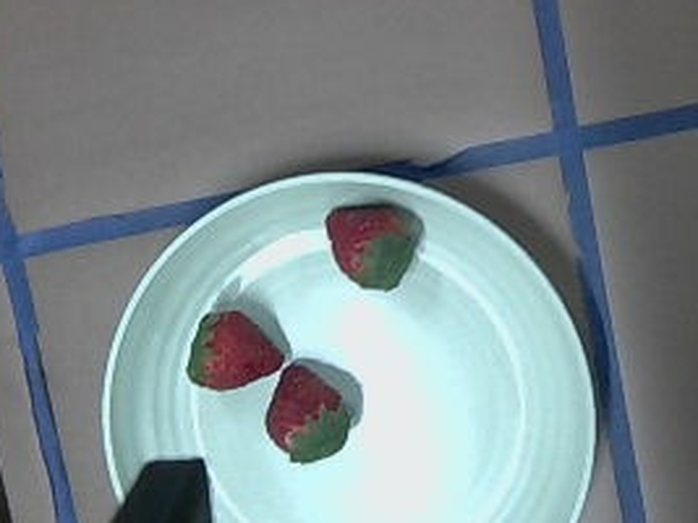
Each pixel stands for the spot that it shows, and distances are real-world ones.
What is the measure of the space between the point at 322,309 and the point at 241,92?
9.3cm

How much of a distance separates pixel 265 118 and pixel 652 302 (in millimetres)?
172

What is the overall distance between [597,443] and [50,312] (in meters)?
0.233

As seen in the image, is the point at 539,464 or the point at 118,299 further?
the point at 118,299

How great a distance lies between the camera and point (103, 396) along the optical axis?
50.5 centimetres

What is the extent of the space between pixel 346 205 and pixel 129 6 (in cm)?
12.0

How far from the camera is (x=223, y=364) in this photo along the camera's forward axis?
1.592 feet

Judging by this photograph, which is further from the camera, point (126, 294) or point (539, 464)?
point (126, 294)

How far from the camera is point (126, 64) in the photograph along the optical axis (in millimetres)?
505

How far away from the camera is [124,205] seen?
51.6 cm

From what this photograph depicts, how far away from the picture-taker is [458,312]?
48.7cm

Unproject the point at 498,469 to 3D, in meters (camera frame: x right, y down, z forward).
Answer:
(0.060, 0.084, 0.495)

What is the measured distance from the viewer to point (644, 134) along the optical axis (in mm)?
468

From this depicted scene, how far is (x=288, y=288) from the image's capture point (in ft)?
1.645

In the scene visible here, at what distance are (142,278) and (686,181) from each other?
217mm

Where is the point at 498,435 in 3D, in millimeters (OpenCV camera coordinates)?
(60, 70, 493)

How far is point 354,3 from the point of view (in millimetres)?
483

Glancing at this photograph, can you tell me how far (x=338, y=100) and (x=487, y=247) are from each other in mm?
85

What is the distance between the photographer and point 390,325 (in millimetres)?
496

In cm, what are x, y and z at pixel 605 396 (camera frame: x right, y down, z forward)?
(10.3, 5.4, 48.7)
